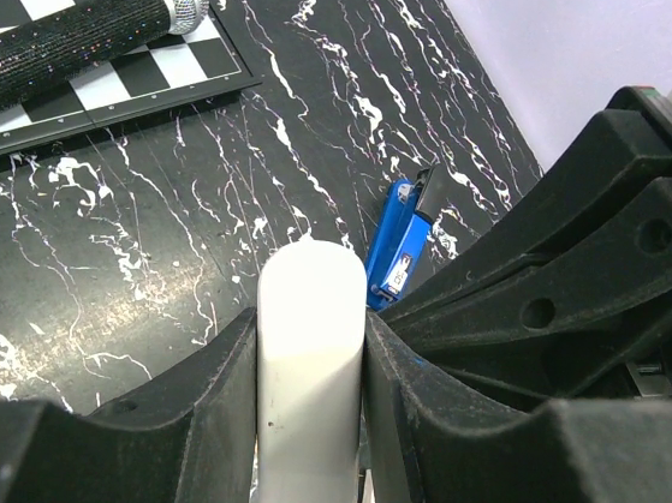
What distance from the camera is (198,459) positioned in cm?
7.1

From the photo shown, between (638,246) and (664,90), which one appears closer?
(638,246)

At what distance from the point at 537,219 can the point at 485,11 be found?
26.07 inches

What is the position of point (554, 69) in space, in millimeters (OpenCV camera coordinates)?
(297, -247, 652)

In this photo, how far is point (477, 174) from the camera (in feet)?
1.97

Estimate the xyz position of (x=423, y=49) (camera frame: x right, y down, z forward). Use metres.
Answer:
(0.113, -0.261, 0.619)

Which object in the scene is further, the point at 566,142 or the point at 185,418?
the point at 566,142

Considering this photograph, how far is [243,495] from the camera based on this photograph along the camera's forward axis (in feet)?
0.36

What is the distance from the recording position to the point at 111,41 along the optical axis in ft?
1.07

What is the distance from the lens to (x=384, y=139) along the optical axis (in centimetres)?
52.5

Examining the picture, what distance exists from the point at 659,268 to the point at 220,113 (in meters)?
0.38

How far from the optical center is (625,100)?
0.13 meters

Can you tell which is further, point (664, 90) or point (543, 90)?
point (543, 90)

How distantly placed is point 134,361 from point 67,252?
0.288 ft

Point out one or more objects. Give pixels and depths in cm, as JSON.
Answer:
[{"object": "white bar", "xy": [308, 405], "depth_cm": 12.1}]

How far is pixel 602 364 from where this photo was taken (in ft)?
0.43

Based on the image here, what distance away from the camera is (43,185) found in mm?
319
